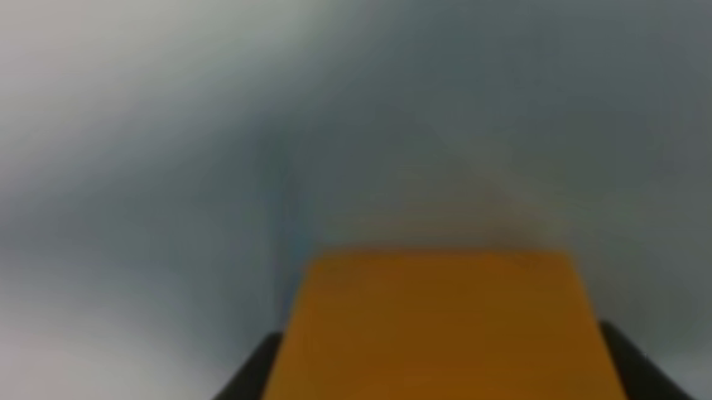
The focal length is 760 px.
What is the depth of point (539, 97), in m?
0.107
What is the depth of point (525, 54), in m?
0.105
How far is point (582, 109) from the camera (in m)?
0.108
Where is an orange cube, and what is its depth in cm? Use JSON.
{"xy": [442, 355], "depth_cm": 9.7}
